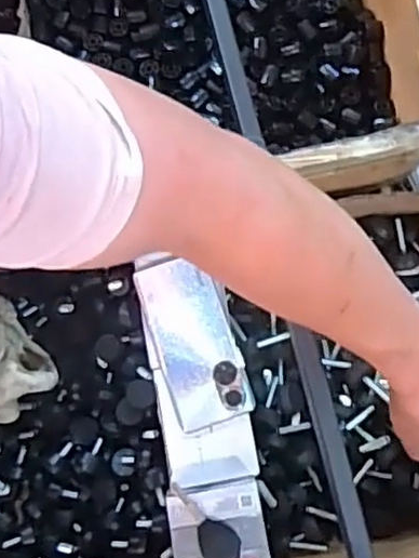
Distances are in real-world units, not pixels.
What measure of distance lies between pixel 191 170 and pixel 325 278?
0.376ft

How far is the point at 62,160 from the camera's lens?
12.12 inches

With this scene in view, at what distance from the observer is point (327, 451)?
52.2 cm

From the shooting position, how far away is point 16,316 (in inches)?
26.89

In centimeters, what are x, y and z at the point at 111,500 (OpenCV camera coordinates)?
(-9.2, 20.6, 66.8)

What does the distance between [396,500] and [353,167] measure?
31.0 centimetres

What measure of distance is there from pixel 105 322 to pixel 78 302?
1.35 inches

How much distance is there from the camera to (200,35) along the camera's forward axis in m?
0.735

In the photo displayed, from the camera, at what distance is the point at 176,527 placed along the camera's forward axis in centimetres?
61.9

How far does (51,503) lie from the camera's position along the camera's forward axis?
0.691 metres

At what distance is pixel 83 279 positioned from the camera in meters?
0.685

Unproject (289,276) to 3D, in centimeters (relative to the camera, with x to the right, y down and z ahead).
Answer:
(4.7, -0.2, 40.7)

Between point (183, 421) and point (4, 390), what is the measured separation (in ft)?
0.546

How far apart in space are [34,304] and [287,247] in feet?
1.281

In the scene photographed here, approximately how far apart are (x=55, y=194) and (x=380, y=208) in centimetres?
42.4

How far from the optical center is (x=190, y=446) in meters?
0.657

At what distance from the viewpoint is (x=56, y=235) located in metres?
0.319

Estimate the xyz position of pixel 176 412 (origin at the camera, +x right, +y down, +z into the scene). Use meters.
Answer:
(-0.031, 0.124, 0.660)
